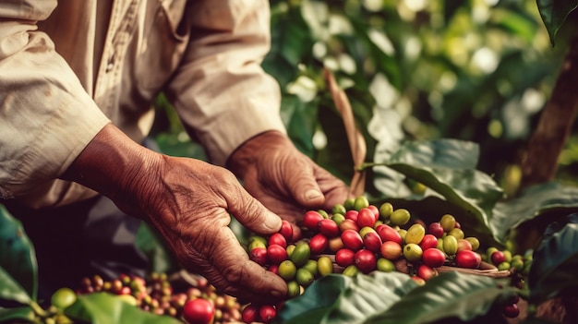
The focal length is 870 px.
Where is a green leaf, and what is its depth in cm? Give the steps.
Location: (449, 175)
Endpoints: (401, 147), (495, 204)
Apparent size = sqrt((495 - 401)^2 + (204 - 147)^2) = 110 px
True size: about 10.5 cm
Distance from the camera = focal length * true size / apparent size = 870 * 10.5 / 110 = 83.0 cm
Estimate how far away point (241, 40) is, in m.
0.913
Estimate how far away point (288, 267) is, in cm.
66.9
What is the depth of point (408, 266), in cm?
66.5
